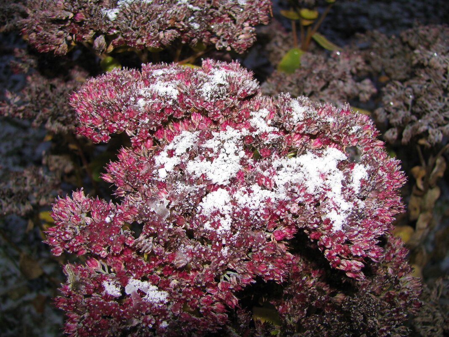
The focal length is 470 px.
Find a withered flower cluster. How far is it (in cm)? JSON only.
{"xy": [324, 78], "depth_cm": 27.1}
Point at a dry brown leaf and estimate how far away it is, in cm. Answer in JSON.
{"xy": [437, 171], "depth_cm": 28.9}
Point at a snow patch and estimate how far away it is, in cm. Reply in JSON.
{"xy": [147, 290], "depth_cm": 17.6}
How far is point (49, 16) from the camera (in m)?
0.214
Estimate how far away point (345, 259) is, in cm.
18.2
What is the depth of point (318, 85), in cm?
26.7
